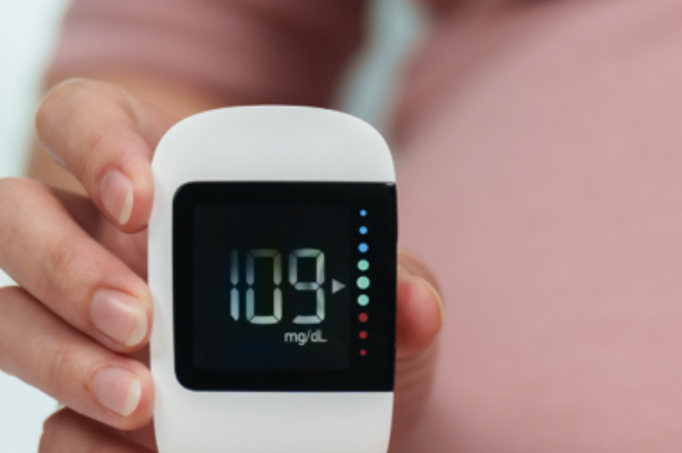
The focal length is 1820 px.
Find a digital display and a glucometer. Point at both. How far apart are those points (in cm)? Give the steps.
Digital display: pixel (285, 288), depth ≈ 39.5 cm
Glucometer: pixel (272, 310), depth ≈ 39.6 cm
Difference in the image plane ≈ 0.6 cm
Depth difference = 39.6 - 39.5 = 0.1 cm
Distance = sqrt(difference in the image plane^2 + depth difference^2) = sqrt(0.6^2 + 0.1^2) = 0.6 cm
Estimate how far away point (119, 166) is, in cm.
38.5
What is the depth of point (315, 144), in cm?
39.3
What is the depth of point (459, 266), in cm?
51.0
